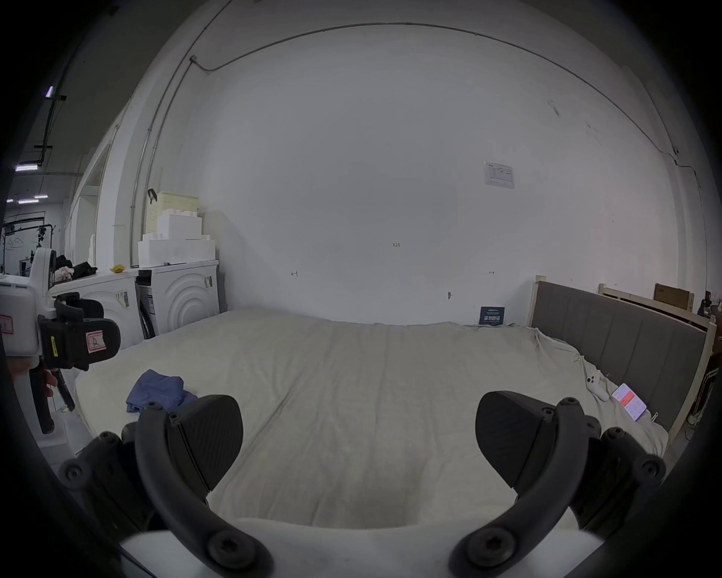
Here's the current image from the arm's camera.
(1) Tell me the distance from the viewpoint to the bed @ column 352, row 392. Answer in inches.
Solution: 22.8 inches
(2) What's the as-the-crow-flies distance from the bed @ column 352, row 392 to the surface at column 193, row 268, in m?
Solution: 1.240 metres
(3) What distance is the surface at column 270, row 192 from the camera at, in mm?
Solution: 1308 millimetres
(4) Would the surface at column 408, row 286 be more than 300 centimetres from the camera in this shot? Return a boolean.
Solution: false
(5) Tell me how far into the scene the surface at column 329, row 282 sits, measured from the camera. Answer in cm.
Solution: 133.3 centimetres
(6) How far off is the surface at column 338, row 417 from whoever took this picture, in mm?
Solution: 470 millimetres
